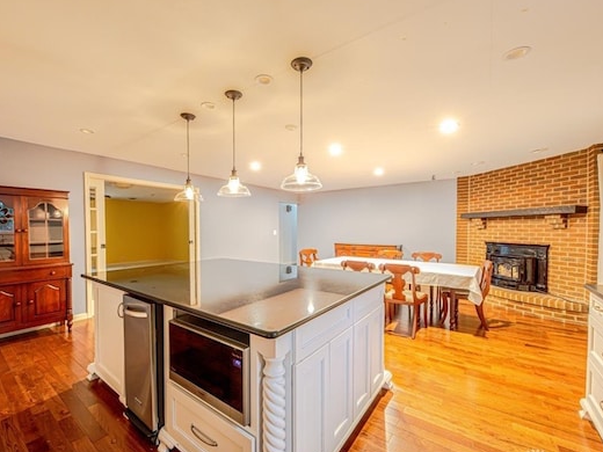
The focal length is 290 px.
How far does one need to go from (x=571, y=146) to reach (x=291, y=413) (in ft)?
14.9

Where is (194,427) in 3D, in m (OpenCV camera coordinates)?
(-0.56, 1.04, 1.43)

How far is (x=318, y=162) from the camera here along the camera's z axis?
439cm

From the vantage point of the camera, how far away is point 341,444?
5.35 feet

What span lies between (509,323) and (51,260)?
18.6 feet

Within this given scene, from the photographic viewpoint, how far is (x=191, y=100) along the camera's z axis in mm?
2226

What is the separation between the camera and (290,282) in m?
2.04

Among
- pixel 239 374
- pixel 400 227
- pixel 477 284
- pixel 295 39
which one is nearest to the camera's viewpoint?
pixel 239 374

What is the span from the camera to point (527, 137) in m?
3.37

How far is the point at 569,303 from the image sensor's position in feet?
13.4

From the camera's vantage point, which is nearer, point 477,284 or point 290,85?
point 290,85

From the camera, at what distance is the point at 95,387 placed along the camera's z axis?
2128mm

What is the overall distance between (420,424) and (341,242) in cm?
547

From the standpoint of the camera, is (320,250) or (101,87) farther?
(320,250)

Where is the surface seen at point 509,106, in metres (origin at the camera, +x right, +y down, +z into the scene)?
(1.64, -0.95, 2.51)

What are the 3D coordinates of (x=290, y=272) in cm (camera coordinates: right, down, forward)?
(-10, 40, 244)

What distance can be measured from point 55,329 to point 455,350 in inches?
179

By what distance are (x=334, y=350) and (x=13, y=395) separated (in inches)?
95.7

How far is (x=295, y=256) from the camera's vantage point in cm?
854

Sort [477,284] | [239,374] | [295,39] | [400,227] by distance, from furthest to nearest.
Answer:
[400,227] → [477,284] → [295,39] → [239,374]

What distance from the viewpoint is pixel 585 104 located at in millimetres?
2572

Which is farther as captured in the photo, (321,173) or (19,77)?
(321,173)

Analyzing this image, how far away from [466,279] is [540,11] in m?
2.67
